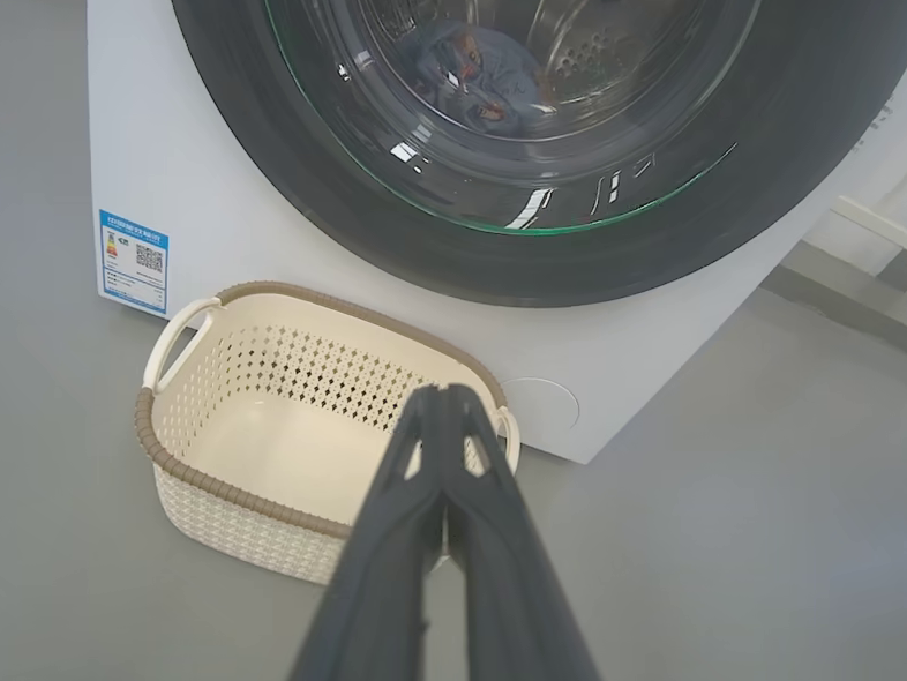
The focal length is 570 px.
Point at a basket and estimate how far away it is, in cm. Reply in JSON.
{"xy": [268, 412], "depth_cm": 58.2}
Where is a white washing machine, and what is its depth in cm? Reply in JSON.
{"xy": [478, 112], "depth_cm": 49.3}
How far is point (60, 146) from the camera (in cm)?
73.1
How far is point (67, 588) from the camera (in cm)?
40.5
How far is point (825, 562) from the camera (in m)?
0.740
